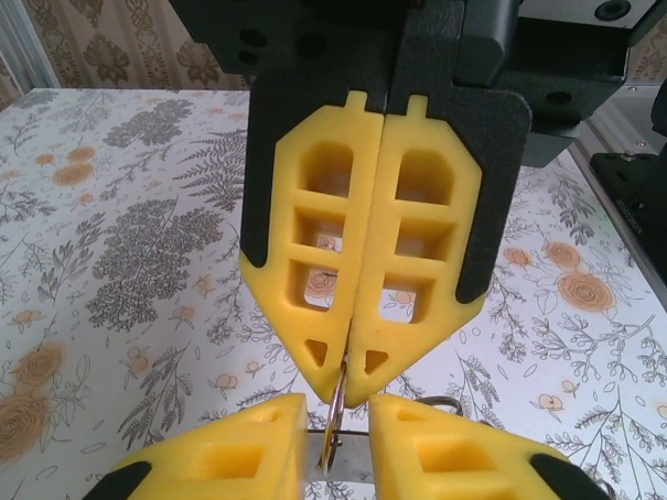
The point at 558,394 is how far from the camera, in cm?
26.5
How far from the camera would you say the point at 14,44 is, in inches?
24.0
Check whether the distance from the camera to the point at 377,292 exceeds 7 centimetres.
Yep
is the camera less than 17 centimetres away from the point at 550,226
Nope
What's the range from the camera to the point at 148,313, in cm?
31.6
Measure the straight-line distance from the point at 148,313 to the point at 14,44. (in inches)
21.7
